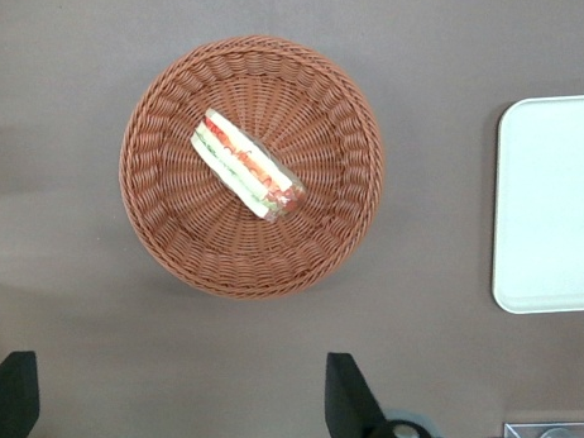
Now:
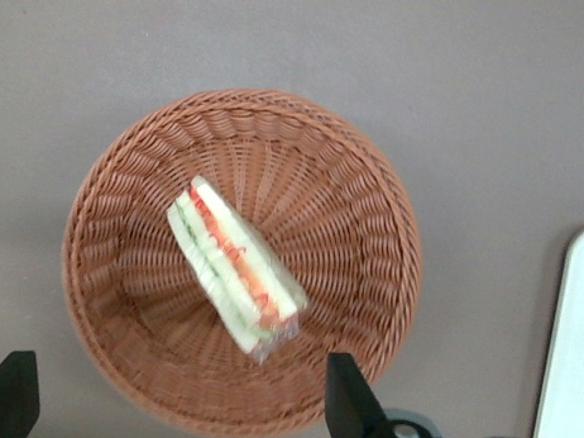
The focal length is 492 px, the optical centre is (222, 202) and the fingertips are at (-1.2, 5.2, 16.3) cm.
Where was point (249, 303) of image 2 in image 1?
[259, 185]
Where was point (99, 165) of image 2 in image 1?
[137, 110]
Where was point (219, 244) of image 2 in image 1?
[232, 152]
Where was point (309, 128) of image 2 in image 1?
[285, 59]
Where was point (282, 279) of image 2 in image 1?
[280, 169]
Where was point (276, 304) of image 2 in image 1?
[277, 183]
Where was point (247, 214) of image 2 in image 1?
[250, 132]
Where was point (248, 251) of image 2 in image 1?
[253, 152]
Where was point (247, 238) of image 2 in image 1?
[251, 144]
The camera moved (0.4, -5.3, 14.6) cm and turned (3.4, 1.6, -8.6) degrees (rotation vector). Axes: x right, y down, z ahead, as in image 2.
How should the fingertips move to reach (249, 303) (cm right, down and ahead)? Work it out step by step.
In image 1: (259, 185)
Lens distortion: small
With the camera's turn undone = (259, 185) rotated by (-3.4, -1.6, 8.6) degrees = (245, 219)
Disparity in y = 219 - 303 = -84 px
Pixels from centre = 219 - 202 = 17 px
Depth = (focal length × move down - pixels from centre × move ahead) / disparity = (492 × (-5.3) - 17 × 14.6) / (-84) = (-2607.6 - 248.2) / (-84) = -2855.8 / (-84) = 34.0 cm
Right of the camera = (x - centre x) × depth / focal length = (249 - 222) × 34.0 / 492 = 1.9 cm
Down from the camera = (y - centre y) × depth / focal length = (303 - 202) × 34.0 / 492 = 7.0 cm
From the fingertips = (right, down, depth) - fingertips = (1.9, 7.0, 34.0) - (-1.2, 5.2, 16.3) = (3.1, 1.8, 17.7) cm
Between the fingers? no
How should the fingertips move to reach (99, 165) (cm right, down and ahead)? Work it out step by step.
In image 1: (137, 110)
Lens distortion: small
With the camera's turn undone = (137, 110) rotated by (-3.4, -1.6, 8.6) degrees = (136, 127)
Disparity in y = 127 - 165 = -38 px
Pixels from centre = 127 - 202 = -75 px
Depth = (focal length × move down - pixels from centre × move ahead) / disparity = (492 × (-5.3) - (-75) × 14.6) / (-38) = (-2607.6 - (-1095)) / (-38) = -1512.6 / (-38) = 39.8 cm
Right of the camera = (x - centre x) × depth / focal length = (99 - 222) × 39.8 / 492 = -9.9 cm
Down from the camera = (y - centre y) × depth / focal length = (165 - 202) × 39.8 / 492 = -3.0 cm
From the fingertips = (right, down, depth) - fingertips = (-9.9, -3.0, 39.8) - (-1.2, 5.2, 16.3) = (-8.7, -8.2, 23.5) cm
Between the fingers? no
